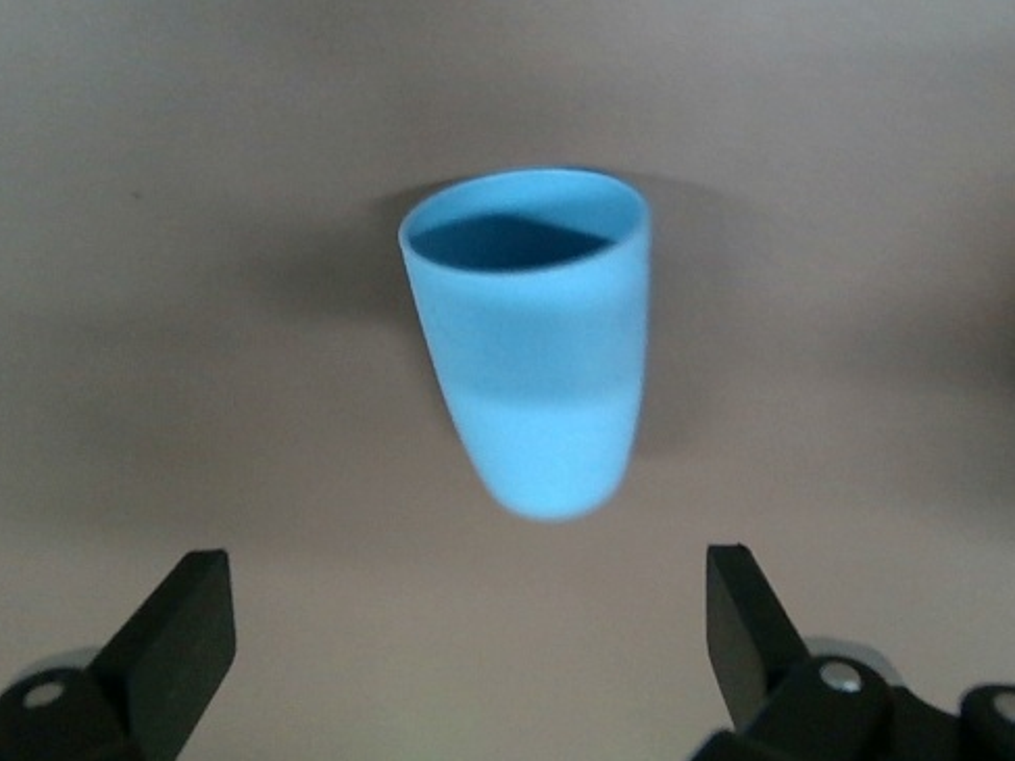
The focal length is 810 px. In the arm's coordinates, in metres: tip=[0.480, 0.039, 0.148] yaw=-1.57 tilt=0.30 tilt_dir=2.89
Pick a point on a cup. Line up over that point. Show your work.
Cup: at (532, 357)
Where the gripper would land: (509, 339)
Gap right in the image ≈ 0.007 m
Gap up in the image ≈ -0.007 m
Image right, in the arm's axes = (cos(yaw), sin(yaw)) = (cos(-1.57), sin(-1.57)) = (0.001, -1.000)
Image up, in the arm's axes = (-sin(yaw), cos(yaw)) = (1.000, 0.001)
Move = gap right × image right + gap up × image up = 0.007 × (0.001, -1.000) + (-0.007) × (1.000, 0.001) = (-0.007, -0.007) m
Goal = tip + move = (0.480, 0.039) + (-0.007, -0.007) = (0.473, 0.032) m
Distance to move = √((-0.007)² + (-0.007)²) = 0.010 m
Lined up before moving (within 0.02 m)? 0.010 < 0.02, so yes
